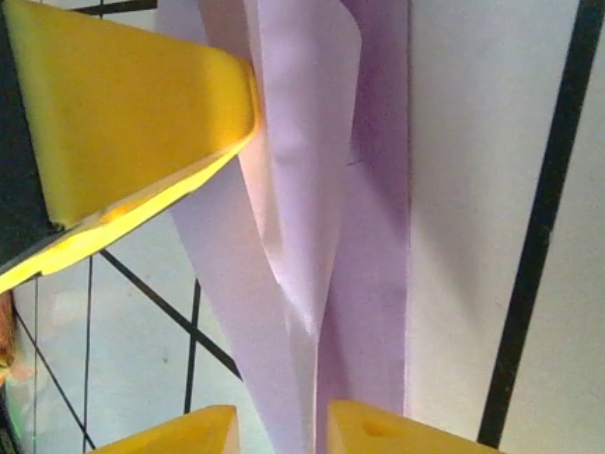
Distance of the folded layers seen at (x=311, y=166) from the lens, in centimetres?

9.7 cm

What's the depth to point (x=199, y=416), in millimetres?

83 mm

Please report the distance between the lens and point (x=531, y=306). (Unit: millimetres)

87 mm

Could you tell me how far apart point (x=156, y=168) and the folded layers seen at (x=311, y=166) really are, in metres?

0.027 m

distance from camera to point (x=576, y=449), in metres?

0.082 m

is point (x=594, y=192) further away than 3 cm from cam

Yes

